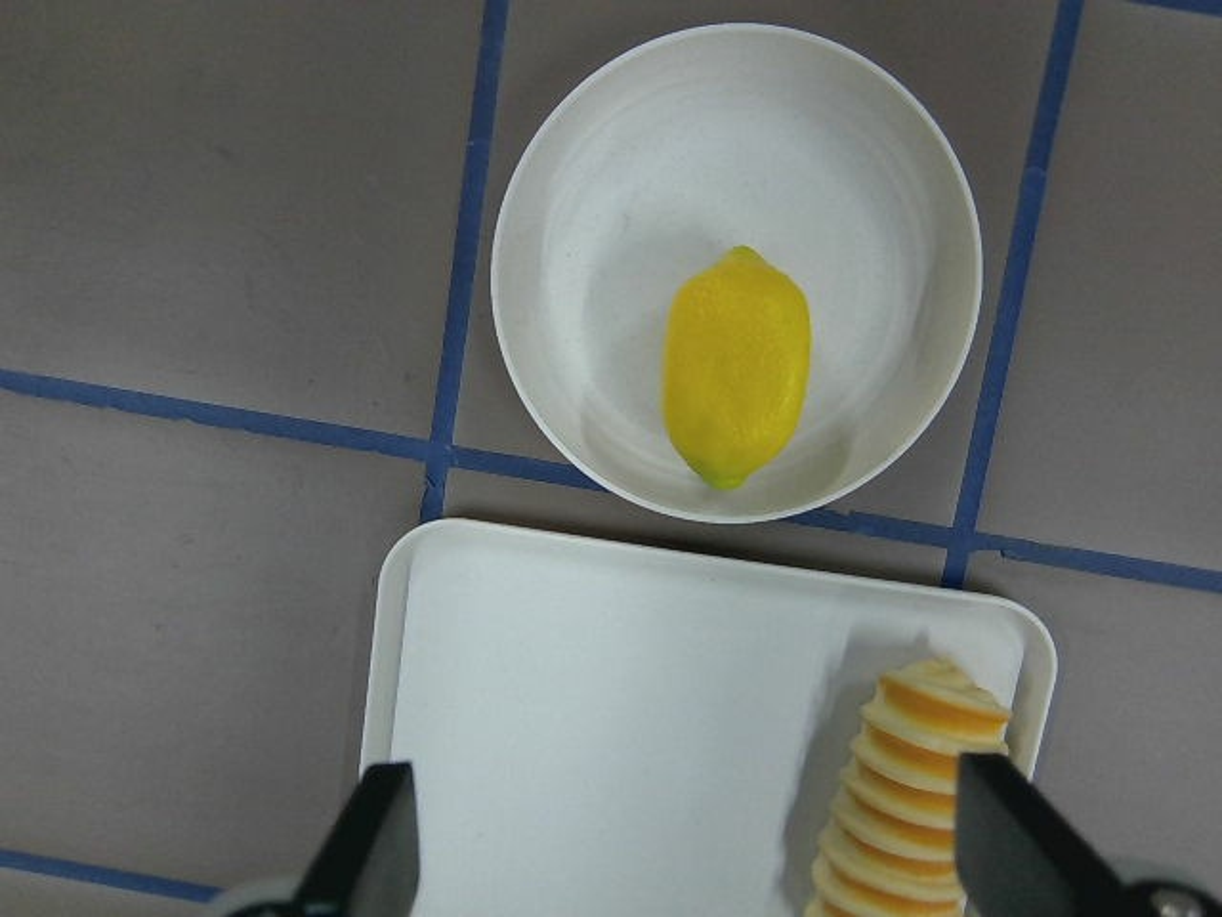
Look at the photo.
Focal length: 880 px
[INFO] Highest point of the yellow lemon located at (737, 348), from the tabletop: 6.2 centimeters
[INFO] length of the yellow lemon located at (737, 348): 9.4 centimeters
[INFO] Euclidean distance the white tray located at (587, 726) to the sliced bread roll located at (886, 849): 14.0 centimeters
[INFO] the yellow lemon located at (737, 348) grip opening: 5.4 centimeters
